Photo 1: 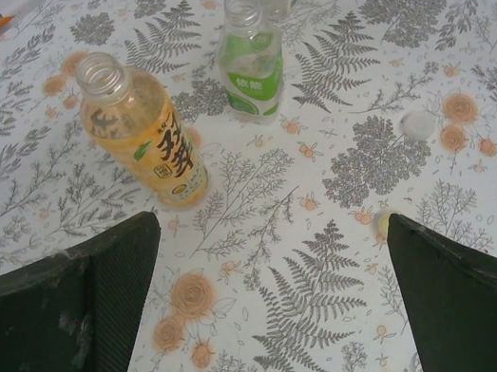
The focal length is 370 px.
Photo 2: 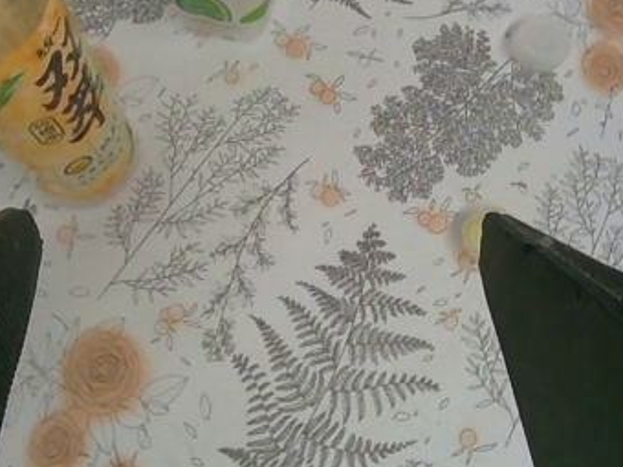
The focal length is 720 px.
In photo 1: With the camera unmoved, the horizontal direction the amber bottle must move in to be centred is right.
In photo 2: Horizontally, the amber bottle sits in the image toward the left.
